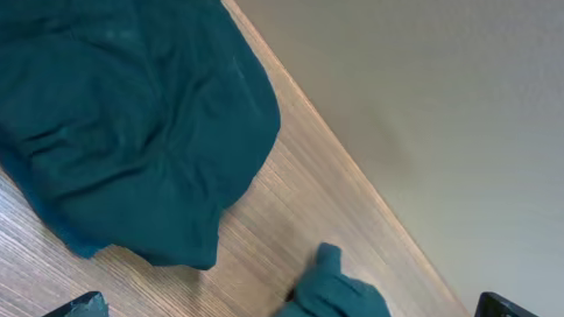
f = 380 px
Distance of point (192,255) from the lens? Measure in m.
Approximately 0.339 metres

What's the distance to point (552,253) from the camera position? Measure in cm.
Approximately 57.6 centimetres

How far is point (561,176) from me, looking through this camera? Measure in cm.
Approximately 48.5 centimetres

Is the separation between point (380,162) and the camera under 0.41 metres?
No

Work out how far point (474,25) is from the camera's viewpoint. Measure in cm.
Approximately 42.2 centimetres

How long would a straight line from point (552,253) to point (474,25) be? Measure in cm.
Approximately 40.0 centimetres

